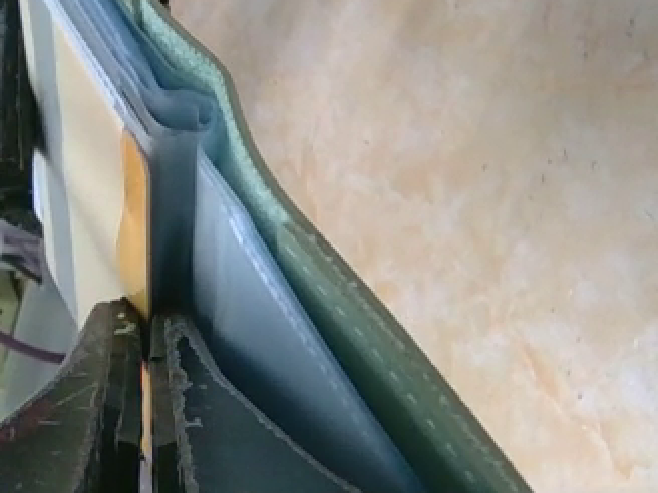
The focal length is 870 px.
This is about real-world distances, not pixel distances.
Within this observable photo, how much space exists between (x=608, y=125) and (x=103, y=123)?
21.9 centimetres

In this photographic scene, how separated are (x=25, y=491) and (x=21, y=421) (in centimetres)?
2.0

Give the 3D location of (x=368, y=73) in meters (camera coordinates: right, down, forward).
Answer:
(0.017, -0.085, 0.430)

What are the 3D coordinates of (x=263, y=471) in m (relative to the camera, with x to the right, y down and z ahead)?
(-0.006, 0.020, 0.079)

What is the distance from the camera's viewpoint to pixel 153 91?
0.117m

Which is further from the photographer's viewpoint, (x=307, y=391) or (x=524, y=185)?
(x=524, y=185)

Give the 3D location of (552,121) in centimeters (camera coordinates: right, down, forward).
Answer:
(7.8, -4.5, 32.7)

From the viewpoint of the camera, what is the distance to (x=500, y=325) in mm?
338

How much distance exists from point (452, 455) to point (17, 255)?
0.895m

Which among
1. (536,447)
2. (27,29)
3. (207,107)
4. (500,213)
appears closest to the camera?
(207,107)

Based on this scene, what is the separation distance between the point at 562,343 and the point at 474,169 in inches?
3.17

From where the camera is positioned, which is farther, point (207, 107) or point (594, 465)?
point (594, 465)

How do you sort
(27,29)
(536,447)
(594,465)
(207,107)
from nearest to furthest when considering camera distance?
(207,107) < (27,29) < (594,465) < (536,447)

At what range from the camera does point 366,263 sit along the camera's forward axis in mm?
416

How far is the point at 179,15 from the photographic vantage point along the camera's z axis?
651mm

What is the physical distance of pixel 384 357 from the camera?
97mm

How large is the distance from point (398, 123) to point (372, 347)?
31.5cm

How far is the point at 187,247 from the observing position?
0.126m

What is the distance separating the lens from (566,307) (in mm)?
315

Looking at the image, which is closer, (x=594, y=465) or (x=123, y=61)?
(x=123, y=61)

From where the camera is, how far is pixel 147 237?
12.4 cm

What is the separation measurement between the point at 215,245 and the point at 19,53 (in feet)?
0.244

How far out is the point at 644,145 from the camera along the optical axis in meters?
0.295
